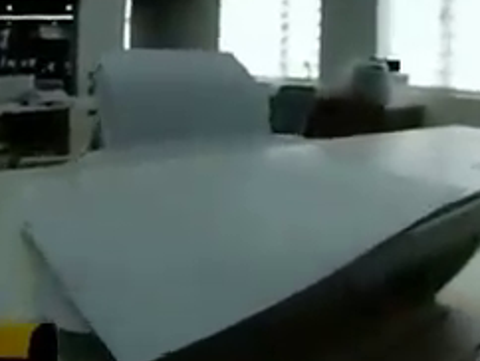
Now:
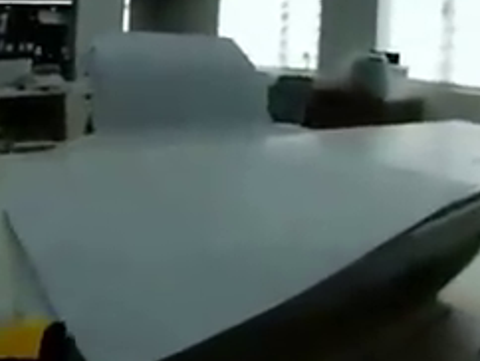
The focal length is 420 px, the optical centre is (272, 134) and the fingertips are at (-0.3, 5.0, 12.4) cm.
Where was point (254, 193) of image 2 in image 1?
[256, 201]
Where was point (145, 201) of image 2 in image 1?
[156, 211]
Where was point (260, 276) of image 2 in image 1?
[258, 278]
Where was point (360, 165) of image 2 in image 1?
[361, 172]
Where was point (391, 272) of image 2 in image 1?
[387, 273]
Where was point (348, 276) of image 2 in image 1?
[344, 277]
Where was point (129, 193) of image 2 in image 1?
[141, 204]
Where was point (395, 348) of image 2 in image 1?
[392, 347]
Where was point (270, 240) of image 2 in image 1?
[274, 244]
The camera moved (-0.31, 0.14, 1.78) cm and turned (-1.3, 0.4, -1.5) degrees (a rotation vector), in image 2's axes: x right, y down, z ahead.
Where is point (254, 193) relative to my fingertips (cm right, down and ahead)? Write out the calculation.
Match in image 1: (256, 201)
Lens distortion: small
Without the rotation = (256, 201) rotated by (1.3, -0.4, 1.5) degrees = (252, 191)
Parallax in x = 252 - 254 = -2 px, too small to triangulate
Depth by eye ~ 27.7 cm
Right of the camera = (x - centre x) * depth / focal length = (254 - 272) * 27.7 / 420 = -1.2 cm
Down from the camera = (y - centre y) * depth / focal length = (193 - 134) * 27.7 / 420 = 3.9 cm
Offset = (right, down, depth) - fingertips = (-1.2, 3.9, 27.7) - (-0.3, 5.0, 12.4) = (-0.9, -1.1, 15.3) cm
Between the fingers? no
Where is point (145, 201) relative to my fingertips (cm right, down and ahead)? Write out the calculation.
Match in image 1: (156, 211)
Lens distortion: small
Without the rotation = (156, 211) rotated by (1.3, -0.4, 1.5) degrees = (151, 198)
Parallax in x = 151 - 145 = 6 px, too small to triangulate
Depth by eye ~ 24.5 cm
Right of the camera ~ -7.7 cm
Down from the camera ~ 4.0 cm
Offset = (right, down, depth) - fingertips = (-7.7, 4.0, 24.5) - (-0.3, 5.0, 12.4) = (-7.4, -1.0, 12.1) cm
Between the fingers? no
